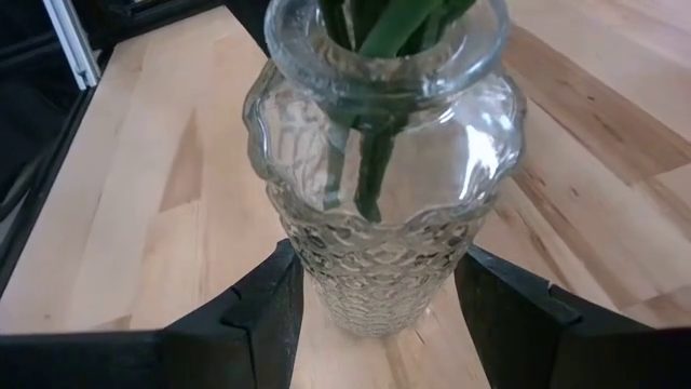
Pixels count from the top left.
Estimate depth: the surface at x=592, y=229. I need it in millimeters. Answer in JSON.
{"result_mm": 161}

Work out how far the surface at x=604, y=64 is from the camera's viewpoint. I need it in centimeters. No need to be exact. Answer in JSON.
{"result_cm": 23}

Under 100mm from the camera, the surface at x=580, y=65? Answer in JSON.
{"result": false}

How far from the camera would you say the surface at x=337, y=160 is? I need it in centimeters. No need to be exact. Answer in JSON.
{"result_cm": 6}

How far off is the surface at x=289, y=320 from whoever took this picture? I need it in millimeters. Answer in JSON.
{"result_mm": 84}

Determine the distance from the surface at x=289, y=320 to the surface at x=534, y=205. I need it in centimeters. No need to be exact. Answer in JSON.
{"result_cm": 14}

